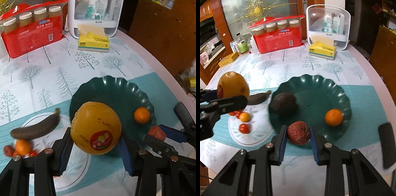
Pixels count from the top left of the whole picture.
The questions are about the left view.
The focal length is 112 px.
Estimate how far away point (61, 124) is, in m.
0.27
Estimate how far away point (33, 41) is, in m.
0.39
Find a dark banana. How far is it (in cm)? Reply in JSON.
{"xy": [36, 127], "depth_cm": 23.2}
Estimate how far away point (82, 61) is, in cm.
41.0
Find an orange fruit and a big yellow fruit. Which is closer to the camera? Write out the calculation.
Orange fruit: at (23, 146), depth ≈ 19.9 cm
Big yellow fruit: at (96, 127), depth ≈ 8.6 cm
Compare the depths: 8.6 < 19.9
Closer to the camera: big yellow fruit
